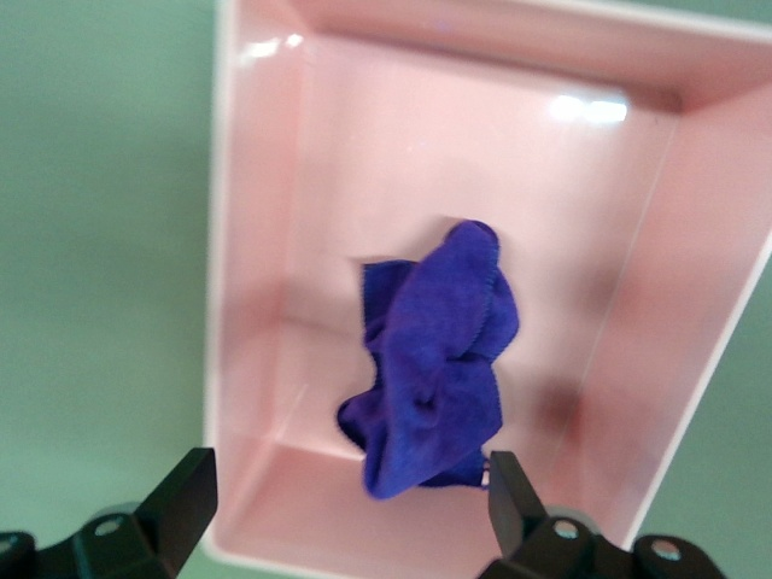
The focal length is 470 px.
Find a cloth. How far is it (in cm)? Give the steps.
Pixel: (438, 356)
Opposite edges: (406, 488), (453, 226)
Size in the image = √((453 - 406)² + (488 - 226)²) = 266 px
Real size ≈ 16.6 cm
Distance from the camera = focal length · real size / size in the image = 470 · 16.6 / 266 = 29.3 cm
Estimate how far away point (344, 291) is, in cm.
32.1
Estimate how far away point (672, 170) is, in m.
0.269
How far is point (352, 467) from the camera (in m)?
0.363
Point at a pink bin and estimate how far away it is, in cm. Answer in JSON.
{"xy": [676, 243], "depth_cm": 25.4}
